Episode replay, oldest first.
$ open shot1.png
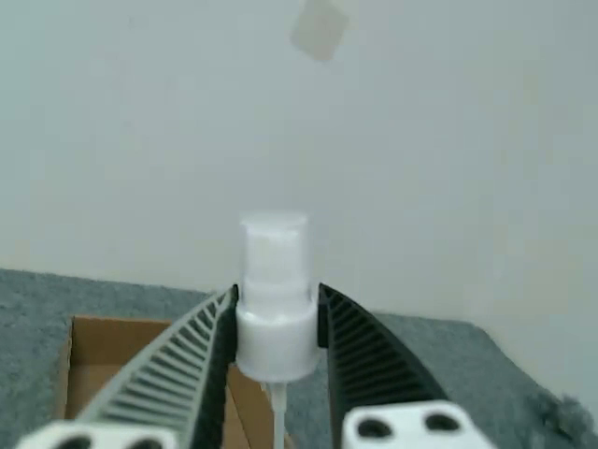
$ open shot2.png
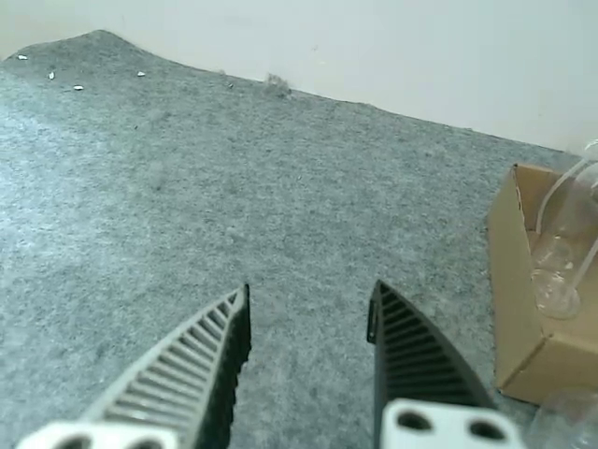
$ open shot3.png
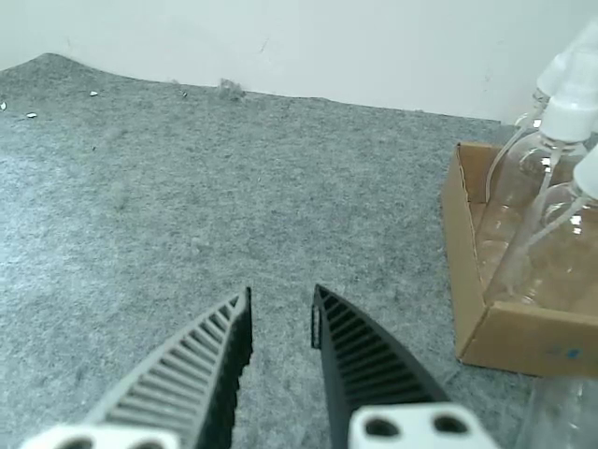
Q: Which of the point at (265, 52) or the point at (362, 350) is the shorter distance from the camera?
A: The point at (362, 350), by the look of it.
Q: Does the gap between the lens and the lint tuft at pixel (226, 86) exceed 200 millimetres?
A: yep
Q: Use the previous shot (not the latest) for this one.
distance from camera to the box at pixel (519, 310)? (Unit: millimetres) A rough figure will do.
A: Around 223 millimetres.
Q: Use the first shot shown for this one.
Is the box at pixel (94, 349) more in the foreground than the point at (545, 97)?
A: yep
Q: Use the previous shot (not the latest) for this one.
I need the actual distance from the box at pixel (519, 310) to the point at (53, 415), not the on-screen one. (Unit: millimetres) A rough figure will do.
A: That's roughly 238 millimetres.
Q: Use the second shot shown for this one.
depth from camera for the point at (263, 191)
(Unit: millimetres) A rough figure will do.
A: Close to 343 millimetres.
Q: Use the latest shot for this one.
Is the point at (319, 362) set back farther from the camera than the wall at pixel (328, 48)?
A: nope
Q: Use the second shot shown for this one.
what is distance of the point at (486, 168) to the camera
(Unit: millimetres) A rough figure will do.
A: The depth is 392 millimetres.
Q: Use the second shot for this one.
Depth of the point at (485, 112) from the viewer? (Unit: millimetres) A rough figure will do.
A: Around 437 millimetres.
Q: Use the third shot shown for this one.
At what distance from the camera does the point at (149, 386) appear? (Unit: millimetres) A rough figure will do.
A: Maybe 88 millimetres.
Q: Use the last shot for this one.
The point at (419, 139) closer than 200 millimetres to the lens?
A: nope
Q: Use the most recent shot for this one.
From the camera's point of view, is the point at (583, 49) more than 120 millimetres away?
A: yep
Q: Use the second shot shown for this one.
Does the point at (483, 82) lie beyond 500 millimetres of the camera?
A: nope
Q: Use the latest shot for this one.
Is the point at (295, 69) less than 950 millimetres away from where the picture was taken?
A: yep
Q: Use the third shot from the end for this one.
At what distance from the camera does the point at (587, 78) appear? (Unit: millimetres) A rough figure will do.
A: Close to 738 millimetres.
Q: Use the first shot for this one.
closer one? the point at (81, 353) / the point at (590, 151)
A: The point at (81, 353) is closest.
